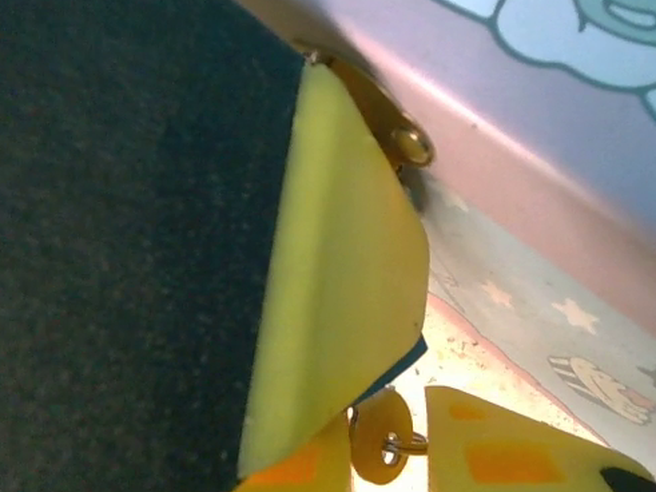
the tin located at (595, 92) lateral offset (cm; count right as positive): 2.4
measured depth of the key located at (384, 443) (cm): 8.7
